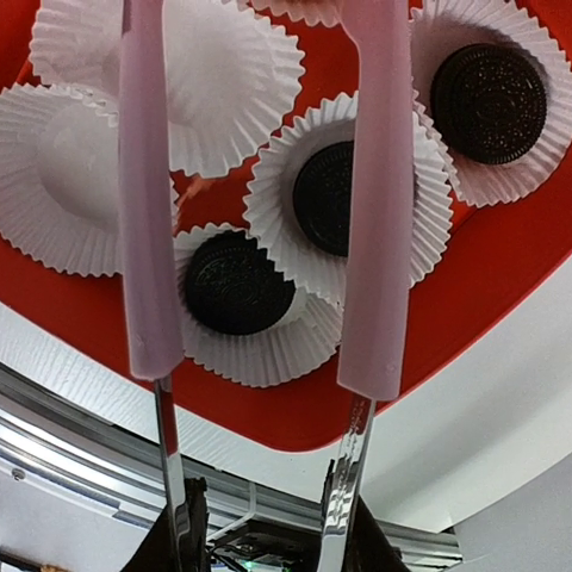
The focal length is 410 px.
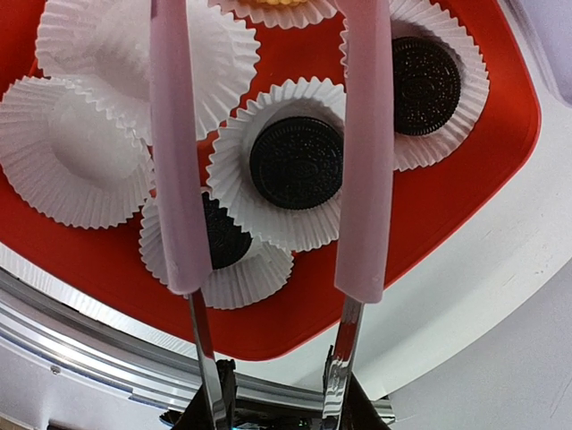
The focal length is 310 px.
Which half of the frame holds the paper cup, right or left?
Left.
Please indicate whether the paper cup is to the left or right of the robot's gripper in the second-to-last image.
Right.
